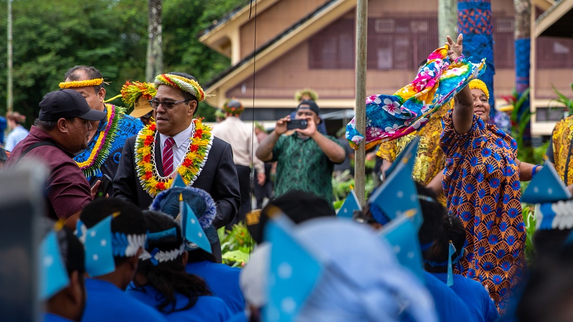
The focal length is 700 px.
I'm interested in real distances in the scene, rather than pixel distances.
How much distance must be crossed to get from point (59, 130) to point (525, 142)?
8.33m

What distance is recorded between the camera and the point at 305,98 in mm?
9789

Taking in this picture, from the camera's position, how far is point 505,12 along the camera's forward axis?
2309cm

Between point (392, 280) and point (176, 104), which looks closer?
point (392, 280)

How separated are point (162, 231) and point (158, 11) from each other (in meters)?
16.1

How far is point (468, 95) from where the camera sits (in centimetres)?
415

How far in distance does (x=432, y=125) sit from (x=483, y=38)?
6.54 feet

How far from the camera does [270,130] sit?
17.7 m

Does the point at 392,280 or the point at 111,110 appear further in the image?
the point at 111,110

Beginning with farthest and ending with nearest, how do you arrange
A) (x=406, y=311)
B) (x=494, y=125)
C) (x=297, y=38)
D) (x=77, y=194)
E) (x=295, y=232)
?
(x=297, y=38) > (x=494, y=125) > (x=77, y=194) > (x=406, y=311) > (x=295, y=232)

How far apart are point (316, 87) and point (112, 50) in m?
15.7

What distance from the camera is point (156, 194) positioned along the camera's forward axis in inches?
171

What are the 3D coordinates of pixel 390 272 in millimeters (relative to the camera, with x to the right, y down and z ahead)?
(233, 250, 1568)

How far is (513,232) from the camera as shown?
4.34 meters

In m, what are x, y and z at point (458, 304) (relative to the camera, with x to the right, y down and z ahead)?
(0.67, 0.56, 2.73)

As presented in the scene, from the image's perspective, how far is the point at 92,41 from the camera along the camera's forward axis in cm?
3706

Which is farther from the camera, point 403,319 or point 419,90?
point 419,90

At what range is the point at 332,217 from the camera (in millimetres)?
2463

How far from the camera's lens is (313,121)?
6.36 metres

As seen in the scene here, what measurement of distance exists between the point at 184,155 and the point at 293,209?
206cm

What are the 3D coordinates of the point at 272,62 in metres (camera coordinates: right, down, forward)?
(-0.47, -3.27, 23.20)

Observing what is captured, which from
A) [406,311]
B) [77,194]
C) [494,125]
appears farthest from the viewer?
[494,125]

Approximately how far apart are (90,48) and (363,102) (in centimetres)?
3533
